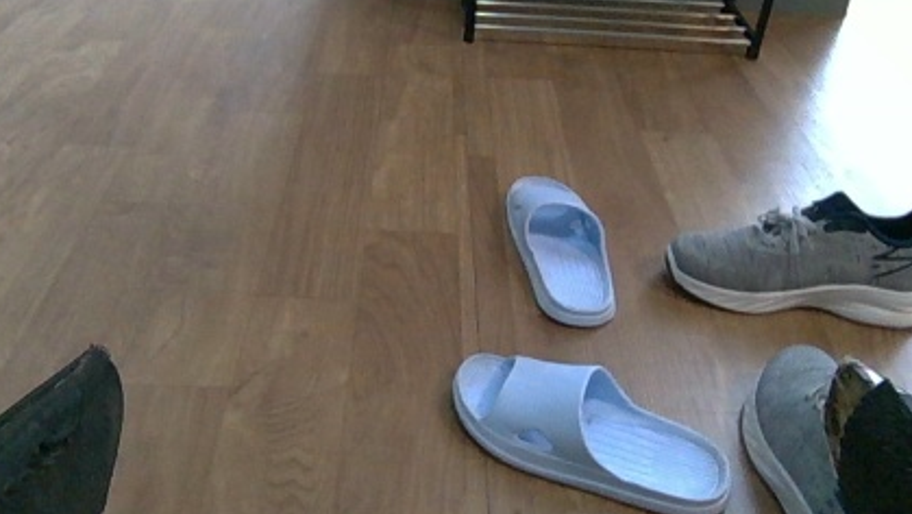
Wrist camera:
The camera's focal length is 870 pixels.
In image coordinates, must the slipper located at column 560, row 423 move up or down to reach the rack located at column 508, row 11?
up

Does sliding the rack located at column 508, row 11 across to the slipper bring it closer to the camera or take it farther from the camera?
closer

